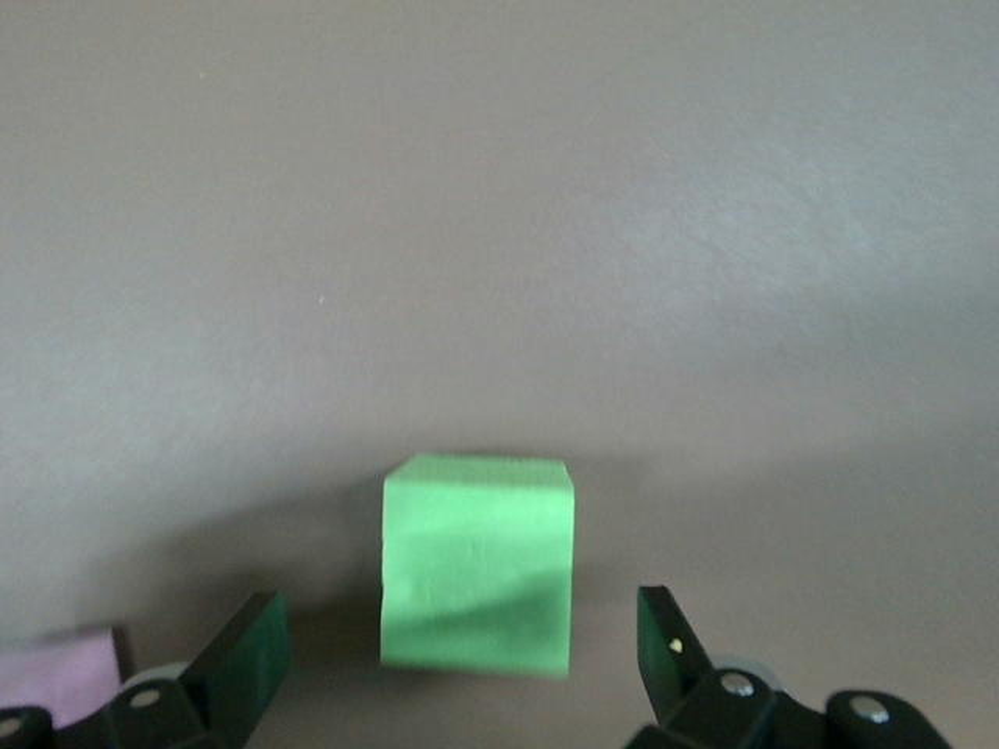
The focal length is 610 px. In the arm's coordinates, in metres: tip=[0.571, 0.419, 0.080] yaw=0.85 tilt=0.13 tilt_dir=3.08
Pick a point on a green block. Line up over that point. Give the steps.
Green block: at (476, 531)
Spot straight below the gripper: (475, 563)
Gap right in the picture ~ 0.001 m
Gap up in the picture ~ 0.010 m
Picture right, in the arm's axes = (cos(yaw), sin(yaw)) = (cos(0.85), sin(0.85)) = (0.660, 0.751)
Picture up, in the arm's axes = (-sin(yaw), cos(yaw)) = (-0.751, 0.660)
Move = gap right * picture right + gap up * picture up = 0.001 * (0.660, 0.751) + 0.010 * (-0.751, 0.660) = (-0.007, 0.007) m
Target = tip + move = (0.571, 0.419) + (-0.007, 0.007) = (0.564, 0.426) m
Distance to move = sqrt((-0.007)**2 + 0.007**2) = 0.010 m
Lined up before the move (within 0.02 m)? 0.010 < 0.02, so yes
